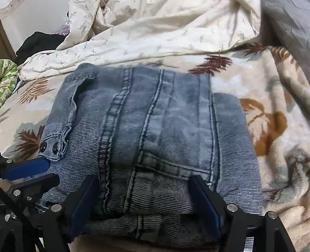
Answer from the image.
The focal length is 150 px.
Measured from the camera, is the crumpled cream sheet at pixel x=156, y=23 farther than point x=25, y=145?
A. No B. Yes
B
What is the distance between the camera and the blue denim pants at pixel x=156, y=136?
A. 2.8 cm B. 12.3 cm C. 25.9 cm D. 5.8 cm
B
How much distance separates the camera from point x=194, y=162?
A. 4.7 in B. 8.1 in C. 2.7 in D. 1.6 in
A
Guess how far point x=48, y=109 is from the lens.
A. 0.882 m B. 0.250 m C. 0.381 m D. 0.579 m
B
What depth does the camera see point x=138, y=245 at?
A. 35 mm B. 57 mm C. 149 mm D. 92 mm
D
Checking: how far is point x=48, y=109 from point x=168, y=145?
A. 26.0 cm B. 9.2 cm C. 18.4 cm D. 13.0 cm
A
